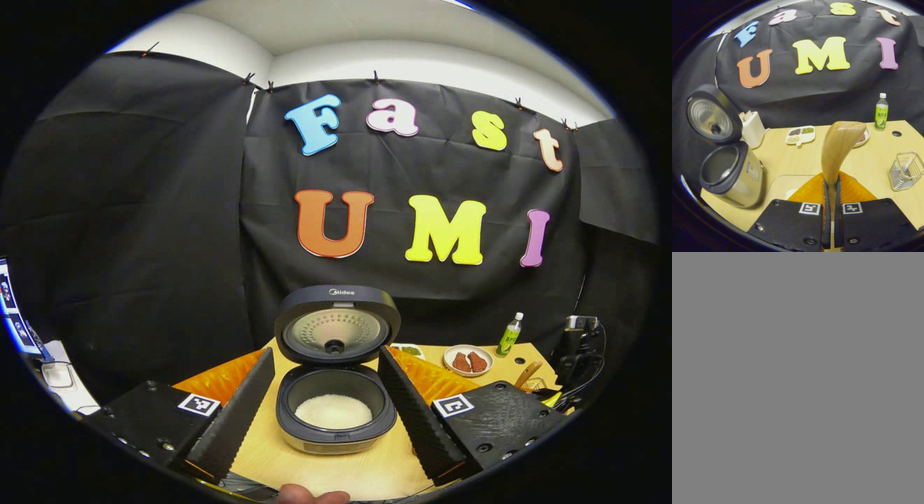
distant one of the counter at pixel (871, 164), the surface at (826, 182) - The counter at pixel (871, 164).
sensor-to-surface at (908, 114) distance - 22.1 inches.
the wooden spoon at pixel (838, 149) vs the green bottle at pixel (881, 112) nearer camera - The wooden spoon.
nearer item, the surface at (878, 160) vs the surface at (801, 197) - The surface at (801, 197).
